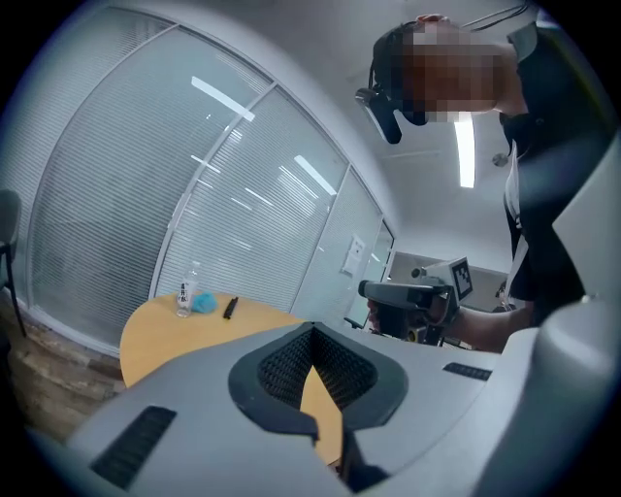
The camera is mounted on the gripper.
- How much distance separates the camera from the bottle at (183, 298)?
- approx. 17.4 inches
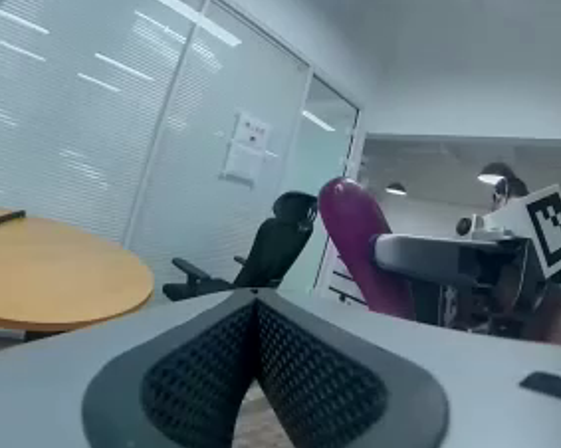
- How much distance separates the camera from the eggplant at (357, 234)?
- approx. 8.6 inches
